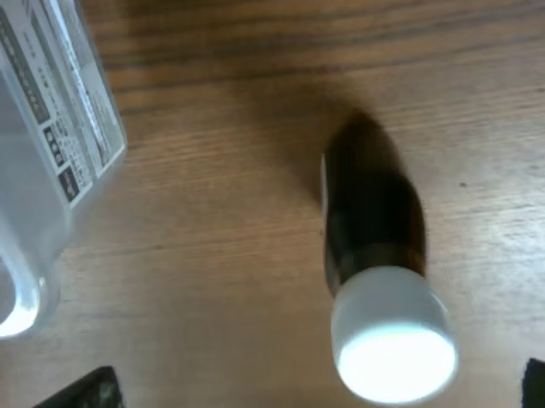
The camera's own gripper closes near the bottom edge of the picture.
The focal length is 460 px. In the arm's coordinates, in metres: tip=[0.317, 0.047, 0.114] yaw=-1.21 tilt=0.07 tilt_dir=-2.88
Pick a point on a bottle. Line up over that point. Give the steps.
Bottle: pixel (378, 277)
Going straight down, the gripper lands at: (308, 167)
Offset right in the picture: about 0.019 m
Offset up in the picture: about 0.008 m (as if seen from straight overhead; perspective puts the point's pixel below the landing spot)
Picture right, in the arm's axes = (cos(yaw), sin(yaw)) = (cos(-1.21), sin(-1.21)) = (0.353, -0.936)
Picture up, in the arm's axes = (-sin(yaw), cos(yaw)) = (0.936, 0.353)
Move = offset right * picture right + offset up * picture up = 0.019 * (0.353, -0.936) + 0.008 * (0.936, 0.353) = (0.014, -0.015) m
Goal = tip + move = (0.317, 0.047) + (0.014, -0.015) = (0.331, 0.032) m
Length of the move = sqrt(0.014^2 + (-0.015)^2) = 0.021 m
Lined up before moving (within 0.02 m)? 0.021 >= 0.02, so no
